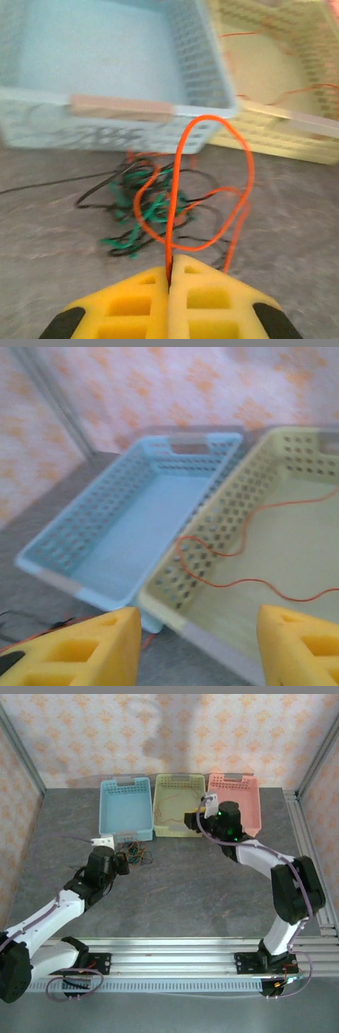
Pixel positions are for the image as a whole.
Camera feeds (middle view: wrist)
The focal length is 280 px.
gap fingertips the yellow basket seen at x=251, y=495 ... 11 in
